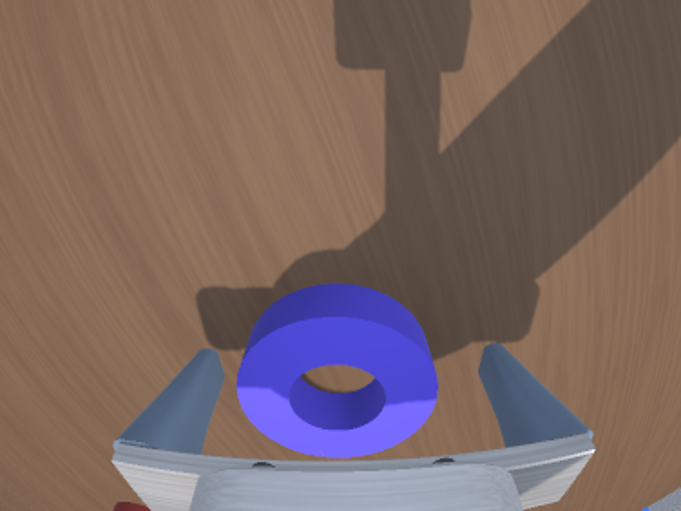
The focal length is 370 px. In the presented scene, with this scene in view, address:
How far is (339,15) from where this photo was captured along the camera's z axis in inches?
3.32

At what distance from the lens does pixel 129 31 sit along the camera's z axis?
3.30 inches

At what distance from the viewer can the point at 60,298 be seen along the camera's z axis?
0.398ft

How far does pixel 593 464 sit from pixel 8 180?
1.127 feet

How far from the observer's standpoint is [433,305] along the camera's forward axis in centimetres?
12.0

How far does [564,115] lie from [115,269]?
157 millimetres

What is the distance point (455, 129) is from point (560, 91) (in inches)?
1.44

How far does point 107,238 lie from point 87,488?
22.1 cm

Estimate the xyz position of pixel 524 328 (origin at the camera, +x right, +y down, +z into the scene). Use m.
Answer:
(0.069, 0.027, 0.125)

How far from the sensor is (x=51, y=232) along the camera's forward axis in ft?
0.360

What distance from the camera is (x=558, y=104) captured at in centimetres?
9.1

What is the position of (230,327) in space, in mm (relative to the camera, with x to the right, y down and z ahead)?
(-39, 25, 125)

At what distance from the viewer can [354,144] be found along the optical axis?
9.9 cm

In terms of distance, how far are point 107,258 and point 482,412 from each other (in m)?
0.164

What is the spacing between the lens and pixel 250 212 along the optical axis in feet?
0.354

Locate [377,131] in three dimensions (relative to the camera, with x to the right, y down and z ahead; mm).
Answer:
(10, -34, 98)

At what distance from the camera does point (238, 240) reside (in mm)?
111
